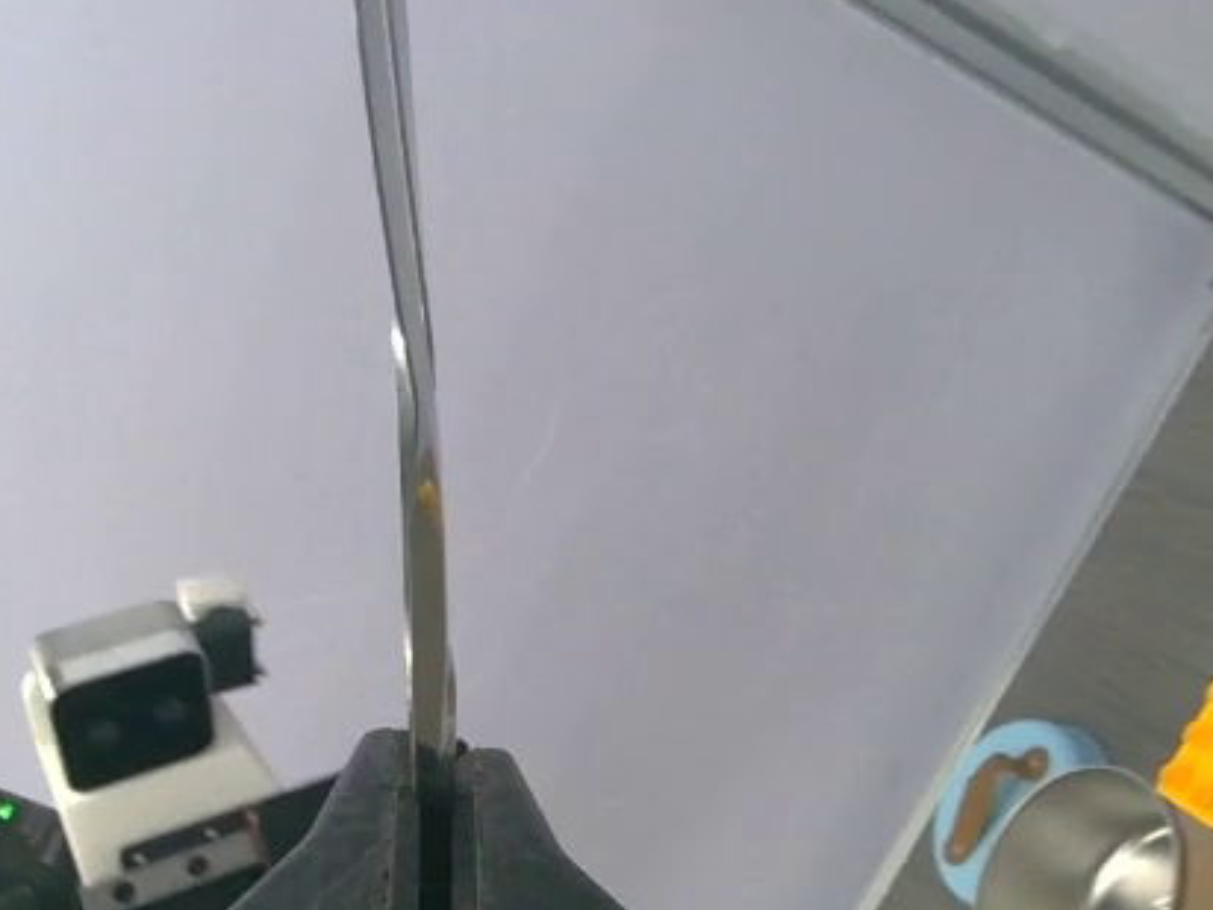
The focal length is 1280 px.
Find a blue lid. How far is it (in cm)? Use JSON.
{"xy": [1040, 737], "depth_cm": 65.9}
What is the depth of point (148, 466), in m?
0.721
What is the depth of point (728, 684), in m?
0.815
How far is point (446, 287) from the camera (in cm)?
71.6
